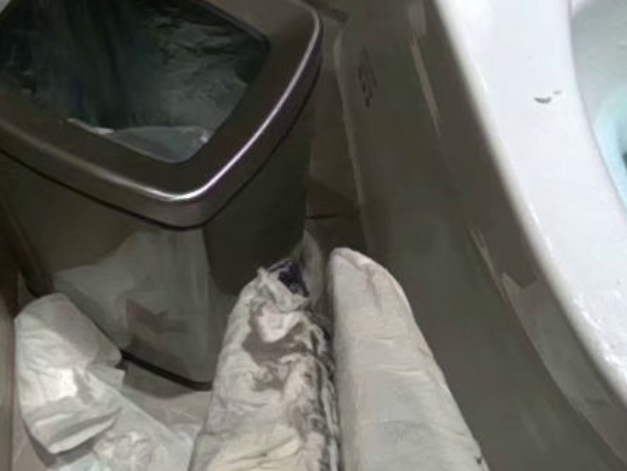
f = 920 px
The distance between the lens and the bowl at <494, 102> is three hundred eighty-five millimetres.
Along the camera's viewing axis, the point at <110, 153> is five hundred twenty millimetres out.
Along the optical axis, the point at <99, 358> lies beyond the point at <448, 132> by three hundred thirty-nine millimetres.
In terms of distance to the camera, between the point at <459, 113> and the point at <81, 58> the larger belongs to the point at <81, 58>.
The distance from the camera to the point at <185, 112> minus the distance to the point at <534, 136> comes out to three hundred two millimetres.
